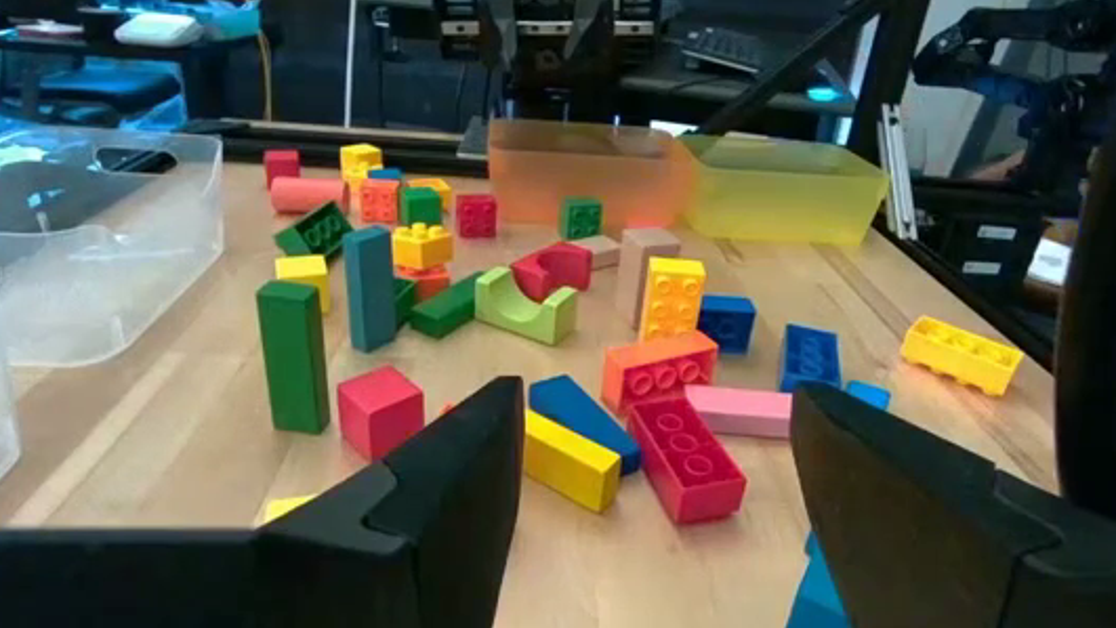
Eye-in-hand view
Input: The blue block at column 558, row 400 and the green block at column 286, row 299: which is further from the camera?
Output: The blue block.
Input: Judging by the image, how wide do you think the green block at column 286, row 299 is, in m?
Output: 0.027 m.
